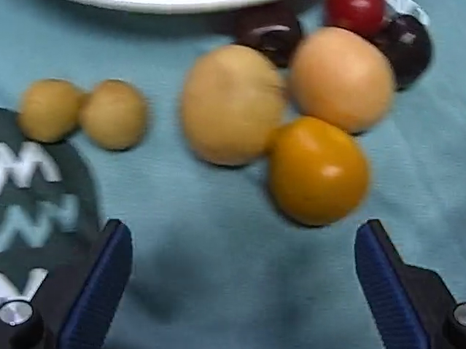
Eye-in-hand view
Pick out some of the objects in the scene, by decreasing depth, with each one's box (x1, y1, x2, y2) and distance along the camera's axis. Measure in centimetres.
dark purple fruit: [233, 4, 303, 68]; 19.1 cm
dark purple fruit: [371, 15, 433, 90]; 19.0 cm
beige round fruit: [290, 27, 395, 134]; 16.9 cm
beige round fruit: [79, 80, 149, 151]; 16.6 cm
beige round fruit: [18, 79, 85, 143]; 16.4 cm
orange fruit: [268, 117, 370, 227]; 15.6 cm
beige round fruit: [180, 44, 287, 166]; 15.5 cm

